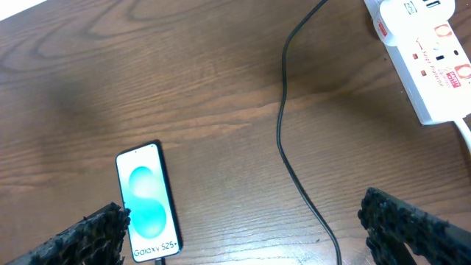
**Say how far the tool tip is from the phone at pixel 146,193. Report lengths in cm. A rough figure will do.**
28 cm.

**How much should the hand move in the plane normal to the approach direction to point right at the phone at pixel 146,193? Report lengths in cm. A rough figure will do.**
13 cm left; 15 cm down.

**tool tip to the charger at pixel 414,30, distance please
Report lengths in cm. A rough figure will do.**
30 cm.

